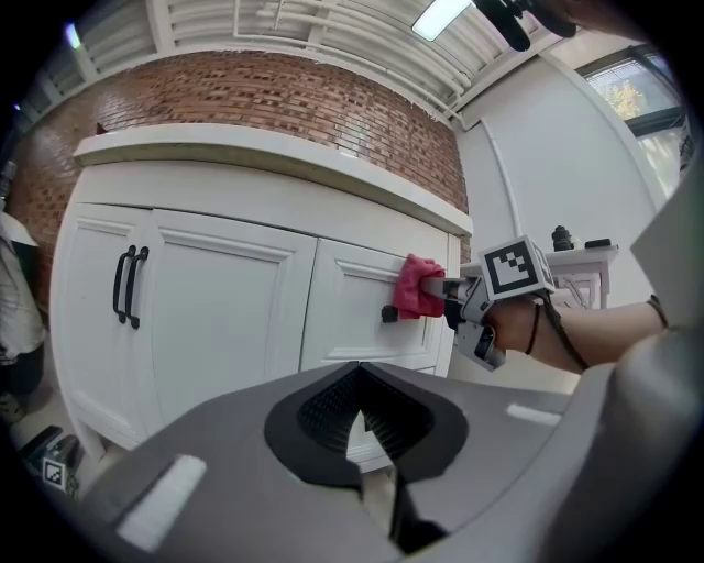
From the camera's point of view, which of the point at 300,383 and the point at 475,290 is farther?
the point at 475,290

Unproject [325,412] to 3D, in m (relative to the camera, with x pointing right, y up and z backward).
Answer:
(-0.014, -0.066, -0.068)

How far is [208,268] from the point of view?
19.9 centimetres

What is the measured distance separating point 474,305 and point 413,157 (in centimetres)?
129.6

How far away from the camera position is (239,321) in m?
0.212

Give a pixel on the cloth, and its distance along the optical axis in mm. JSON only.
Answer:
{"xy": [415, 289], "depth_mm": 287}

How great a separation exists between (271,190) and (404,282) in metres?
0.276

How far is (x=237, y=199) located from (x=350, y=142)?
967mm

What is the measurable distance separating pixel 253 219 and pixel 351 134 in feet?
3.427

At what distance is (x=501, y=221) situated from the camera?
1.013 metres

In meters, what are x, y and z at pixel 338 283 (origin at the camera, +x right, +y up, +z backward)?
(-0.025, -0.005, -0.269)

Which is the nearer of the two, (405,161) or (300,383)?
(300,383)

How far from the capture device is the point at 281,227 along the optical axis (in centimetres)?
24.1

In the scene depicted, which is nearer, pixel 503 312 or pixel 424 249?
pixel 503 312

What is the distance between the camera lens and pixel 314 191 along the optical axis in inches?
10.29

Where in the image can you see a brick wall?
(275, 99)

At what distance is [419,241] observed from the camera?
336 millimetres

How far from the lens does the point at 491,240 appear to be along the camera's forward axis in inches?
42.30

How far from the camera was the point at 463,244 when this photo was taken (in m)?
1.165
